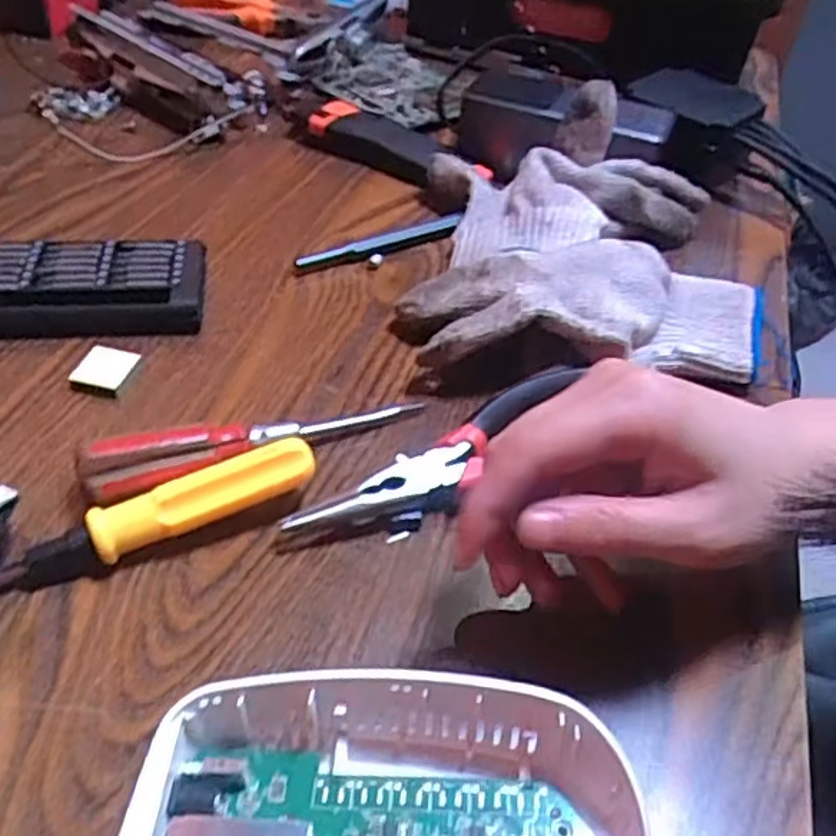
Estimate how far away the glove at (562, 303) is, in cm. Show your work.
Edges: (396, 305), (758, 323)
Physical span across the line of sight ≈ 17.7 cm
Apparent span = √((758 − 396)² + (323 − 305)²) = 362 px
Focal length ≈ 810 px
Distance = focal length × physical span ÷ apparent span = 810 × 17.7 ÷ 362 = 39.6 cm
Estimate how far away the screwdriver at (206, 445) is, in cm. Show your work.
Edges: (87, 500), (424, 403)
Physical span across the line of sight ≈ 14.4 cm
Apparent span = √((424 − 87)² + (500 − 403)²) = 351 px
Distance = focal length × physical span ÷ apparent span = 810 × 14.4 ÷ 351 = 33.2 cm
